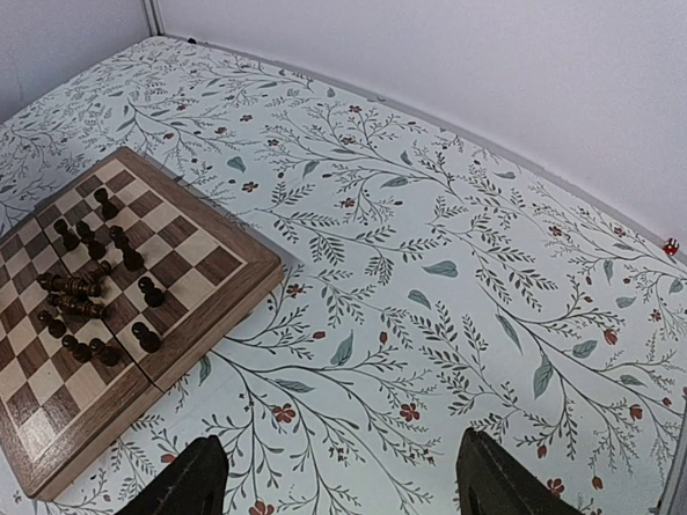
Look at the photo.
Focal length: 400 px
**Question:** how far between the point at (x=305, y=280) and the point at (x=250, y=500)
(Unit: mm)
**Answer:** 184 mm

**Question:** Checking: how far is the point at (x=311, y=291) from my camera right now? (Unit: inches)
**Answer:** 13.0 in

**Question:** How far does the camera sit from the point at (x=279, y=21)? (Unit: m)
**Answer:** 0.575 m

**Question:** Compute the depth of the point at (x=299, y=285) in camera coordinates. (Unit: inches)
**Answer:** 13.2 in

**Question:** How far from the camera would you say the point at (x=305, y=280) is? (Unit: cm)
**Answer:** 33.7 cm

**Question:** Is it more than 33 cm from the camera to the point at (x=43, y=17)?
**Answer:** yes

